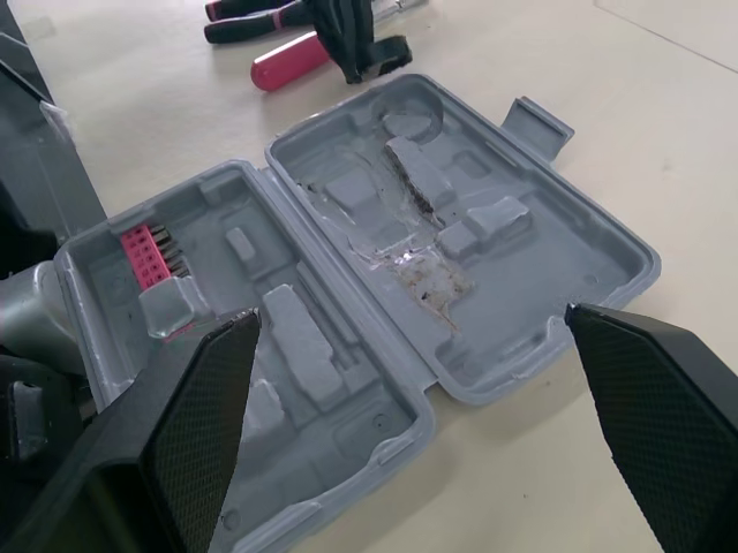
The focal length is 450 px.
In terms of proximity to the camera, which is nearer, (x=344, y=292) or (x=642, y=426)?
(x=642, y=426)

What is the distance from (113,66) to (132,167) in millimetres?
137

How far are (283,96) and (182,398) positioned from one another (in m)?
0.313

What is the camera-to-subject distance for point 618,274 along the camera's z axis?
0.215 meters

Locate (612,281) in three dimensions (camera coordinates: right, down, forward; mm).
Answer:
(114, 3, 213)

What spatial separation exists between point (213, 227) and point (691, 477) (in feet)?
0.794

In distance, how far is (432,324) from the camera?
20.2cm

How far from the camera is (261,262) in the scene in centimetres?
23.8

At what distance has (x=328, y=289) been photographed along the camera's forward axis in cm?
21.8

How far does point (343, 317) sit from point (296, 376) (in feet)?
0.112

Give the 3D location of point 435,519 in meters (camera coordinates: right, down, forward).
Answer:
(0.024, 0.093, 0.172)

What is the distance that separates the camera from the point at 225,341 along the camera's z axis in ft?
0.271

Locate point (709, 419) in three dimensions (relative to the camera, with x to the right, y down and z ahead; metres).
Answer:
(0.045, 0.019, 0.060)

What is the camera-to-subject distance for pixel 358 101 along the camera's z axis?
28.9cm

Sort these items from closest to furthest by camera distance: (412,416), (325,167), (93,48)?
(412,416), (325,167), (93,48)

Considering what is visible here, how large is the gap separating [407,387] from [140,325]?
13.5 cm

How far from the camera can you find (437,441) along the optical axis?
0.189 m

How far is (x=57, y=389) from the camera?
275 millimetres

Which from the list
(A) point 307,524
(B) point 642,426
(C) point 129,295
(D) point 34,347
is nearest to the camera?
(B) point 642,426

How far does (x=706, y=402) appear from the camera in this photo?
0.062 meters

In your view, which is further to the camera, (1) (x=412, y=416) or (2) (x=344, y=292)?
(2) (x=344, y=292)

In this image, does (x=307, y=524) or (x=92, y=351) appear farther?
(x=92, y=351)
